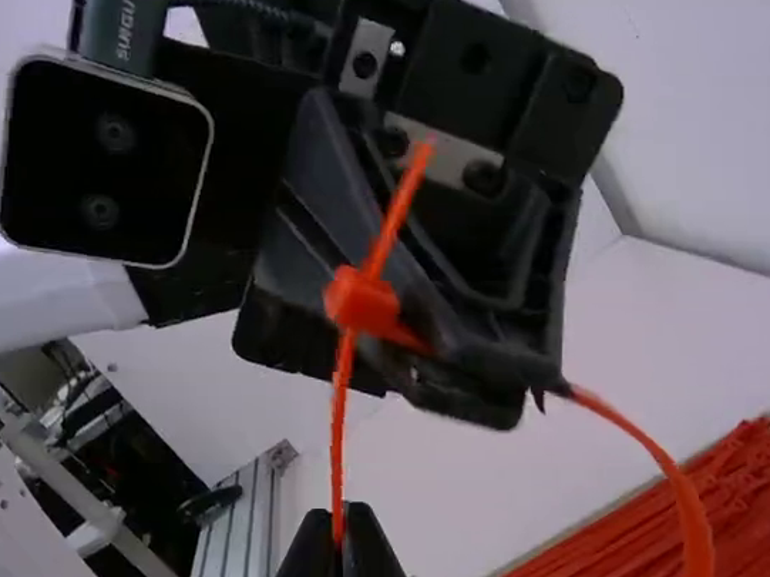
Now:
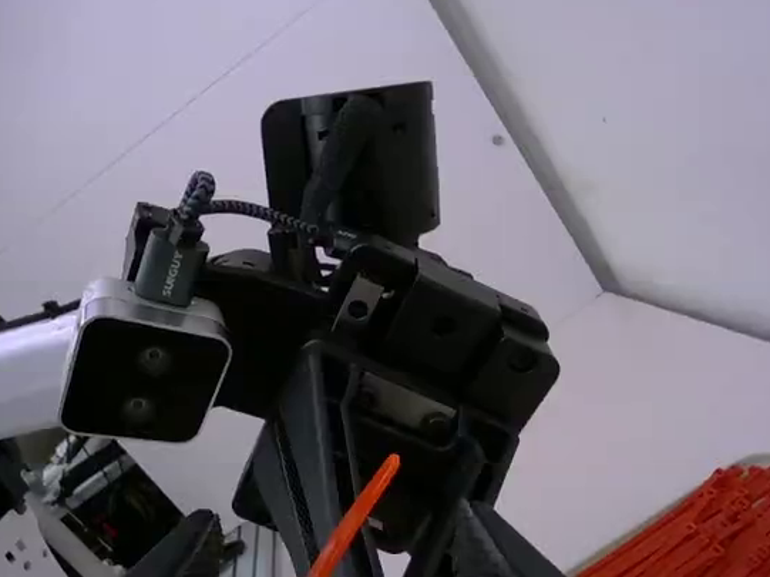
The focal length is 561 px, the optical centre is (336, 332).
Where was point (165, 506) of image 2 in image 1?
[166, 451]
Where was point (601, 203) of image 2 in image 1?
[627, 137]
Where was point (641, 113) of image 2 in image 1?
[683, 28]
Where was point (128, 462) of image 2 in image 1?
[128, 406]
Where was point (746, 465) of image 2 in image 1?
out of view
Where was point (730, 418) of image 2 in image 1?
[758, 367]
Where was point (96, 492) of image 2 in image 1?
[97, 434]
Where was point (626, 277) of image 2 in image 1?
[649, 219]
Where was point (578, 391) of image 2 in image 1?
[592, 338]
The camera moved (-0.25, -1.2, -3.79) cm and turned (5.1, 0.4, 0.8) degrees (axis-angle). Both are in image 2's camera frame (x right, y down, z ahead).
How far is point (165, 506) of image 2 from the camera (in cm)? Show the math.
In image 1: (166, 451)
Lens distortion: small
With the camera's turn undone = (166, 451) rotated by (-5.1, -0.4, -0.8) degrees = (160, 507)
Parallax in x = 160 - 165 = -5 px, too small to triangulate
Estimated depth ≈ 184.4 cm
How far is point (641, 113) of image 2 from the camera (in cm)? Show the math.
In image 1: (683, 28)
Lens distortion: small
With the camera's turn undone = (683, 28) rotated by (-5.1, -0.4, -0.8) degrees = (659, 86)
Parallax in y = 86 - 113 = -27 px
Pixels from centre = 86 - 332 = -246 px
Depth = (focal length · move down - pixels from centre · move ahead) / parallax = (561 · (-1.2) - (-246) · (-3.79)) / (-27) = (-673.2 - 932.34) / (-27) = -1605.54 / (-27) = 59.5 cm
